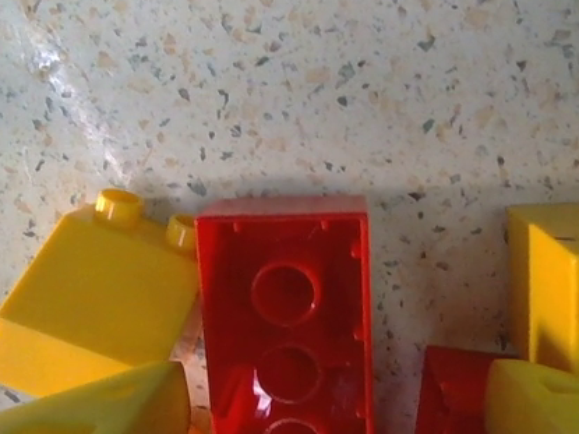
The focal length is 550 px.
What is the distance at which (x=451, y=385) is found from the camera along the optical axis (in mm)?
108

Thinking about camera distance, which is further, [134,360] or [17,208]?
[17,208]

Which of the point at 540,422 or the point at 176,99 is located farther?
the point at 176,99

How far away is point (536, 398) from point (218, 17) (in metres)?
0.093

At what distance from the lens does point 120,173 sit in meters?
0.125

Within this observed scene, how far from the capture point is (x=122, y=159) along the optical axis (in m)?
0.125

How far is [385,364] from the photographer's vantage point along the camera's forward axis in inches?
5.03

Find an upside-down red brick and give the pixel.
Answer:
[288,334]

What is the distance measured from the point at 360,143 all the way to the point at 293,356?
0.152ft

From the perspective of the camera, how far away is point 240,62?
11.7 centimetres

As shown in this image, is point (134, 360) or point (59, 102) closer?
point (134, 360)

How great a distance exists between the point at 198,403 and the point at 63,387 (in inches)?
1.61

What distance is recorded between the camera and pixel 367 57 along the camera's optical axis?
4.46 inches

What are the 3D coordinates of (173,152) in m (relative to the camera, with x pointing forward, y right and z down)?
(0.123, -0.026, -0.014)

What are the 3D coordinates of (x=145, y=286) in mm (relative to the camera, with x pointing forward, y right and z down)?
(108, -27, 13)

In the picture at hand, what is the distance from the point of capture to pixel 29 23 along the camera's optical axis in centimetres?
12.1

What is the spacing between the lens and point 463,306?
0.402 feet

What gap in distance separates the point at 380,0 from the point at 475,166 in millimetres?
41
